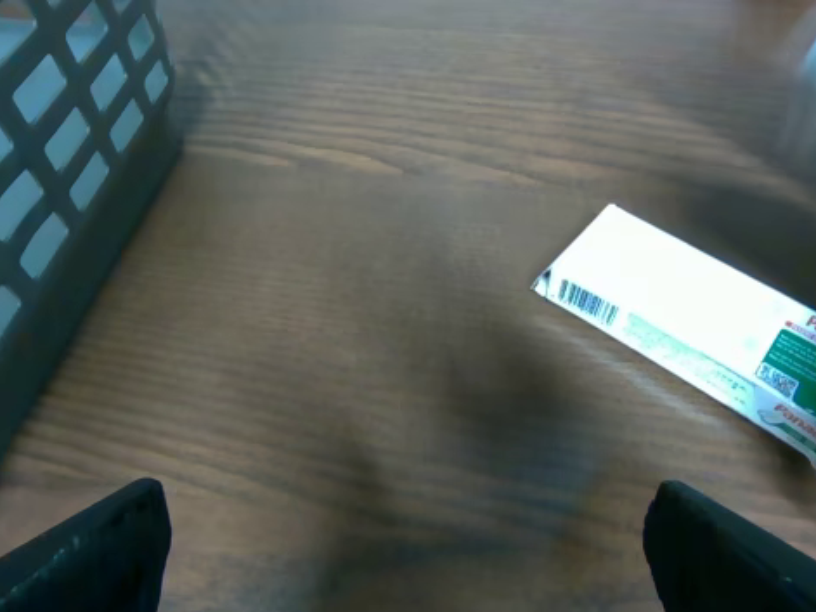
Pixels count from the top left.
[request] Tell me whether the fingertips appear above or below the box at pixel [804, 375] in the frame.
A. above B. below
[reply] B.
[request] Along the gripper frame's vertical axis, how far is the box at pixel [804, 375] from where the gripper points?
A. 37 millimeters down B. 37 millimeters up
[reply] A.
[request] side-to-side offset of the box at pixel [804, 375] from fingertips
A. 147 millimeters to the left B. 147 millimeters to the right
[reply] B.
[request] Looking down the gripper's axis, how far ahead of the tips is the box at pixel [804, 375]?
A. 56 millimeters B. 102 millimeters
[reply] B.
